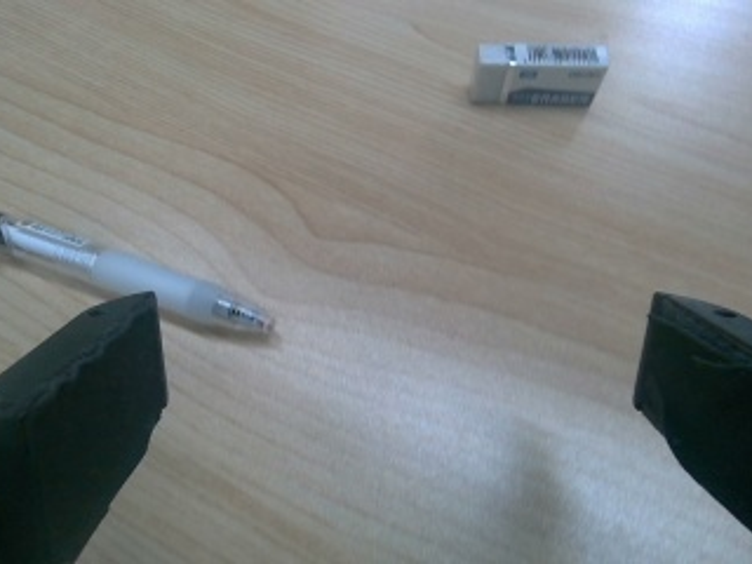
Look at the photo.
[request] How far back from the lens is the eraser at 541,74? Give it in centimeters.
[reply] 17 cm
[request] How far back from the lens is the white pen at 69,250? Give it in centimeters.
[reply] 15 cm
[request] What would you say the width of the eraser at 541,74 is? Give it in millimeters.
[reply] 19 mm
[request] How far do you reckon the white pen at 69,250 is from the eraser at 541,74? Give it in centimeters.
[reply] 16 cm
